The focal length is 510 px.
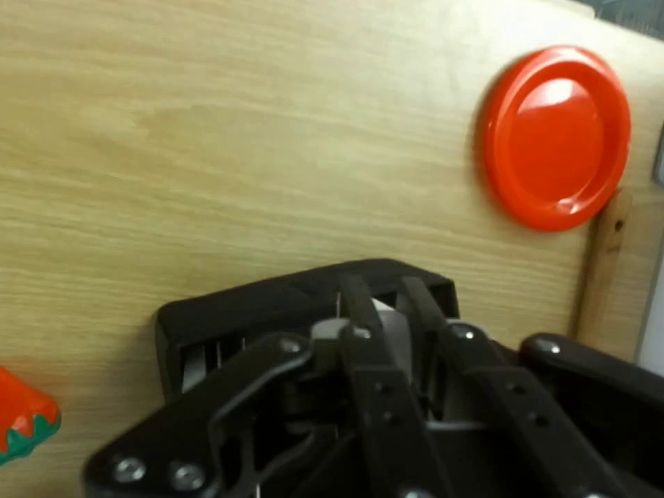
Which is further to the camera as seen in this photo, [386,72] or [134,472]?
[386,72]

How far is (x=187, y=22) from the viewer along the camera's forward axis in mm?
276

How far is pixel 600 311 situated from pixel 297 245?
0.27 metres

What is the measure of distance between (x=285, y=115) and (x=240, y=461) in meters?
0.24

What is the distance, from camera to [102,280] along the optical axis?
10.98 inches

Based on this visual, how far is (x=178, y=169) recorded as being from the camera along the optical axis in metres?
0.29

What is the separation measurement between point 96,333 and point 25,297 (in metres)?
0.04

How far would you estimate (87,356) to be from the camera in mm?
281

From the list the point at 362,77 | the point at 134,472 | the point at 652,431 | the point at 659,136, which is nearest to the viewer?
the point at 134,472

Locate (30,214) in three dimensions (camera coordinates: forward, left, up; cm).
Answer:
(25.9, 16.1, 1.8)

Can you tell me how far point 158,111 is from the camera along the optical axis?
0.908 feet

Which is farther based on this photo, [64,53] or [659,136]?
[659,136]

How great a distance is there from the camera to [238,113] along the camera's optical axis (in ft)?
0.96

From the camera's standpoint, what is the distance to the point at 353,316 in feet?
0.47

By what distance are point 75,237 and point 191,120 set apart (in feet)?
0.30

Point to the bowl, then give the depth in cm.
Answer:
(557, 138), 38.7 cm

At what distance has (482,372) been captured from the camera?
0.346 ft

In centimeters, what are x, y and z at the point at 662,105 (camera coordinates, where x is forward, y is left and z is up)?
(43.4, -26.7, 11.6)
